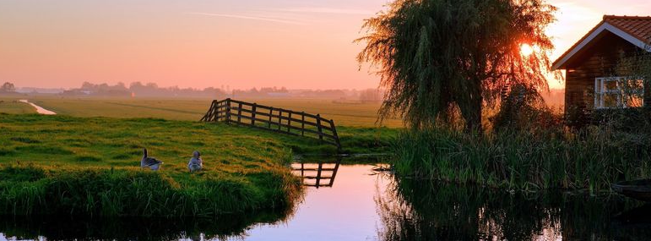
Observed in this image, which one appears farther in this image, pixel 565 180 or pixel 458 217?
pixel 565 180

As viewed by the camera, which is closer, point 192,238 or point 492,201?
point 192,238

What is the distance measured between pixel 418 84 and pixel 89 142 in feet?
43.6

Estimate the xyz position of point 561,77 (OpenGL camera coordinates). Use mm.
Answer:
(10135, 1853, -30321)

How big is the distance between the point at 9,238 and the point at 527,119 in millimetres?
19632

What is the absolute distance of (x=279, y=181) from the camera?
19686 millimetres

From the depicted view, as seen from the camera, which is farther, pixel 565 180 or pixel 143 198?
pixel 565 180

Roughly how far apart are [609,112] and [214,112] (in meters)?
25.0

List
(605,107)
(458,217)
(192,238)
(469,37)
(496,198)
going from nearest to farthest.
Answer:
(192,238) → (458,217) → (496,198) → (605,107) → (469,37)

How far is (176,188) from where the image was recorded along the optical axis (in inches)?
650

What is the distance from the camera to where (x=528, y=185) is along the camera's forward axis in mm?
20981

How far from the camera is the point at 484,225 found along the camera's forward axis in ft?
51.7

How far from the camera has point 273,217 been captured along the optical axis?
16.4 meters

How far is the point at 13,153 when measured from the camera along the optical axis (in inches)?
934

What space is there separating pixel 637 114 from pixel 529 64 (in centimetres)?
807

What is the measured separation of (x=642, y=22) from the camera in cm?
2733

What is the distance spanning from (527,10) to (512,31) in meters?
1.31

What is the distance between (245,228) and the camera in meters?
15.1

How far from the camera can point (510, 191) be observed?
20.6 metres

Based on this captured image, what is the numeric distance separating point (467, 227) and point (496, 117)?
1384 cm

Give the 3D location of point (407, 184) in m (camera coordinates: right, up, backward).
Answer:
(2.63, -2.06, -22.59)

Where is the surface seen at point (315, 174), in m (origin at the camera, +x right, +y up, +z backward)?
(-0.36, -1.93, -25.10)

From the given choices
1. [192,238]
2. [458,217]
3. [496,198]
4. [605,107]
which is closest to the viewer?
[192,238]
